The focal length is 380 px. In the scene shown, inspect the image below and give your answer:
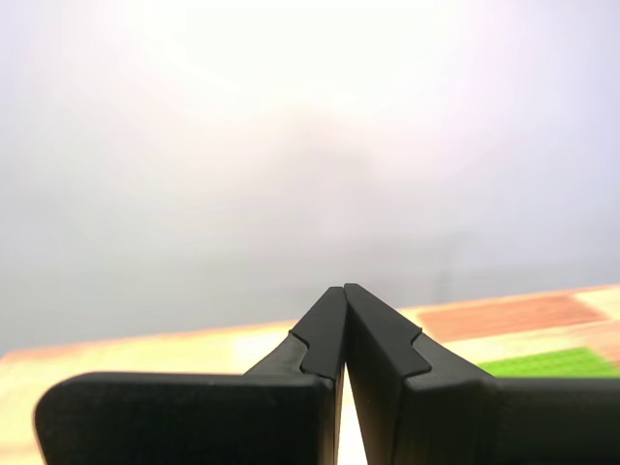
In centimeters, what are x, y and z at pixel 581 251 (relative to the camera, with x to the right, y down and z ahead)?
(93.2, 6.7, 128.1)

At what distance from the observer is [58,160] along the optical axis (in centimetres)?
90.1

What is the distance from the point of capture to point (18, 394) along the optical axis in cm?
43.3

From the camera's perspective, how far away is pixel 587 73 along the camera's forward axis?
1083mm

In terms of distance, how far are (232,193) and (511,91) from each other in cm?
82.9

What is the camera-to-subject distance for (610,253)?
1303mm

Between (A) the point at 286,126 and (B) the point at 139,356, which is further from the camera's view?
(A) the point at 286,126

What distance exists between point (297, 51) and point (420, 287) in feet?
2.572

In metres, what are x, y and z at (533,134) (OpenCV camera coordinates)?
(0.666, -0.288, 1.114)

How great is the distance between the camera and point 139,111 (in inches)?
35.55

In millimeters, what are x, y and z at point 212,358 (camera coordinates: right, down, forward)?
(-121, 162, 485)

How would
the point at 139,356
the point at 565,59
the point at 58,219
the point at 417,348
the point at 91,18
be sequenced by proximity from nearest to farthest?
the point at 417,348 → the point at 139,356 → the point at 91,18 → the point at 58,219 → the point at 565,59

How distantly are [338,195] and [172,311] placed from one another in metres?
0.575

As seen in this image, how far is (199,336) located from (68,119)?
2.201ft

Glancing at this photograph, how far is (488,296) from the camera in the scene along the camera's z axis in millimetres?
1275

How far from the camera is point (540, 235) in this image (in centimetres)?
123.3

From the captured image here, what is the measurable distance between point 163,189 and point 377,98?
0.604 m

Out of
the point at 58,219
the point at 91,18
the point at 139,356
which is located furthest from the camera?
the point at 58,219

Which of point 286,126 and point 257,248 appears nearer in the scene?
point 286,126

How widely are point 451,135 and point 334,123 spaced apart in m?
0.343

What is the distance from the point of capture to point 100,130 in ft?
2.950

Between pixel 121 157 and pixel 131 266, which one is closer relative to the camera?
pixel 121 157

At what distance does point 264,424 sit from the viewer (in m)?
0.035
